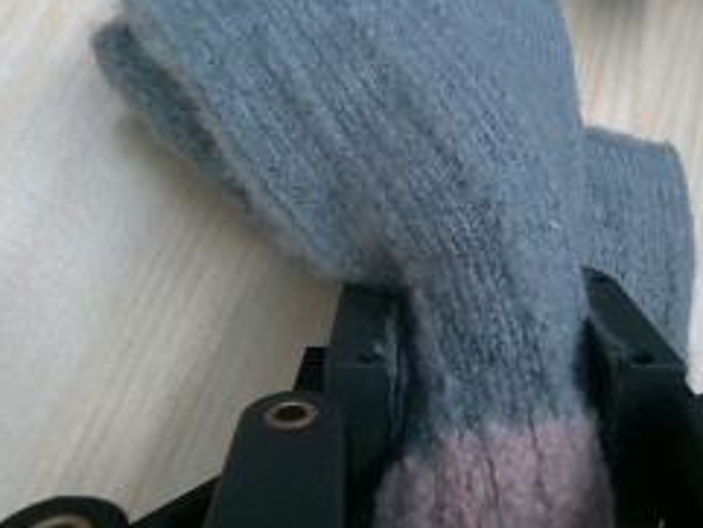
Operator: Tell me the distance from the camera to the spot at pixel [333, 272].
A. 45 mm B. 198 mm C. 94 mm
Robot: C
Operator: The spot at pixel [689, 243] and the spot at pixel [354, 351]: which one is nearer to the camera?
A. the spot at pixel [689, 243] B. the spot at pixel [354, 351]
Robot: B
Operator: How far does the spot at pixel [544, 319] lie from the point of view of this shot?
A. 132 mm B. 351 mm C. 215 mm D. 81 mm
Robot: D
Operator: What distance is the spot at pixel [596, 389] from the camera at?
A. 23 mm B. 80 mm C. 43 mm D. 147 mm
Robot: B
